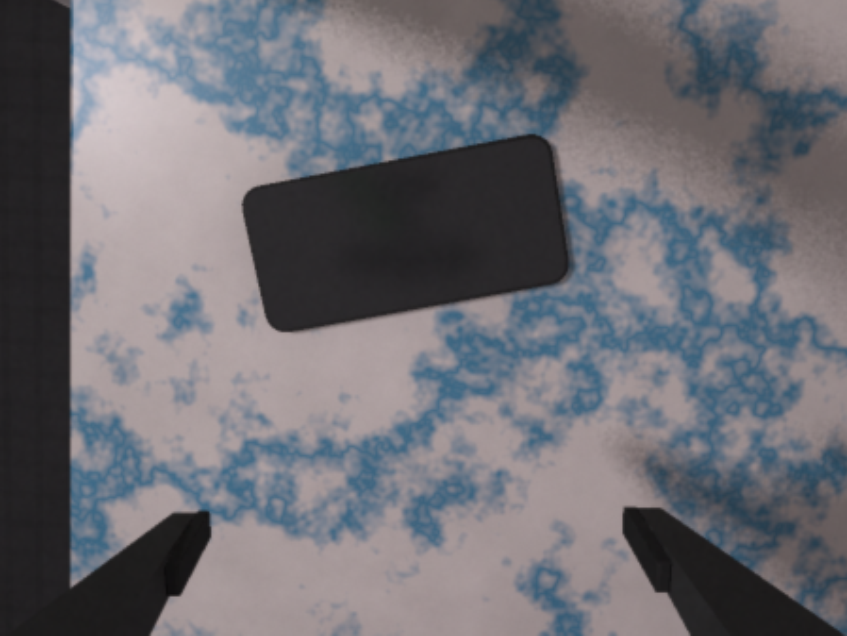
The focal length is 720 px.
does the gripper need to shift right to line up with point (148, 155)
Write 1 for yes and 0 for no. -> 0
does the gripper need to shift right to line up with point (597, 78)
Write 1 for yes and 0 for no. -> 1
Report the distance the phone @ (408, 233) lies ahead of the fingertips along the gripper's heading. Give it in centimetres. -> 20.6 centimetres
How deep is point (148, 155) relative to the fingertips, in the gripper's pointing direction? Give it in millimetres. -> 216 millimetres
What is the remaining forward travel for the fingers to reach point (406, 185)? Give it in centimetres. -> 20.7 centimetres
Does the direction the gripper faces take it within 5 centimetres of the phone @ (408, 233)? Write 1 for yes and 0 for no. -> 1
